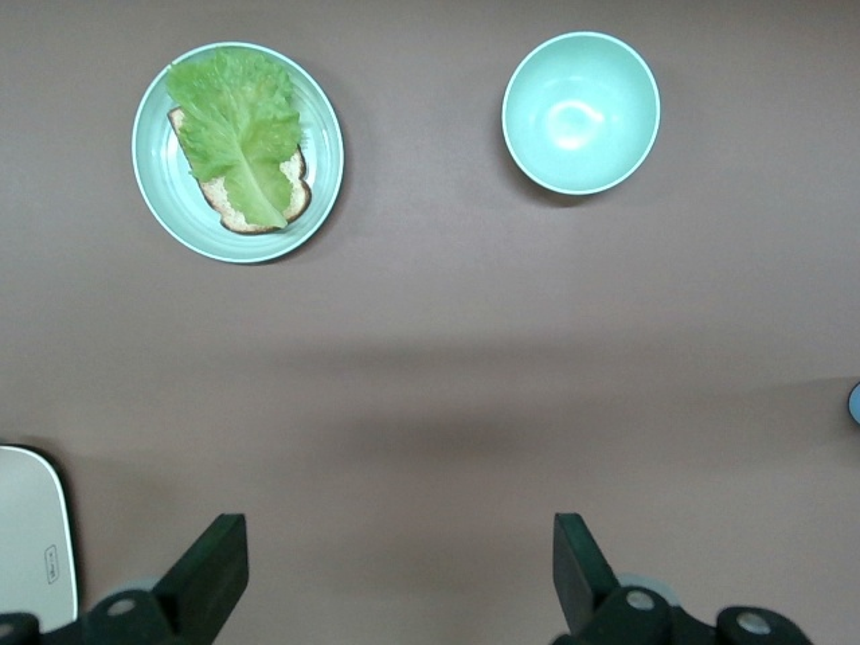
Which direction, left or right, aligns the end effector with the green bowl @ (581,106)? right
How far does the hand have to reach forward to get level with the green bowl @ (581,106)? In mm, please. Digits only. 339
